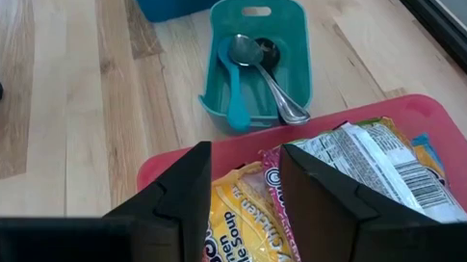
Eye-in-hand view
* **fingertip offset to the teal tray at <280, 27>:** right 0.06 m, then up 0.01 m, then forward 0.29 m
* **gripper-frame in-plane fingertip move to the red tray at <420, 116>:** right 0.16 m, then down 0.05 m
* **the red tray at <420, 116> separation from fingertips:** 0.22 m
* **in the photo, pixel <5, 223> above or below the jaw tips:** below
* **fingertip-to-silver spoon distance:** 0.27 m
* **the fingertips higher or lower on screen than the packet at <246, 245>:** higher
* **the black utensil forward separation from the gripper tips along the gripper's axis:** 0.27 m
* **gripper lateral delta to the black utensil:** right 0.05 m
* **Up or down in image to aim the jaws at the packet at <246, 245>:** down
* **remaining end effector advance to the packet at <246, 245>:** 0.09 m
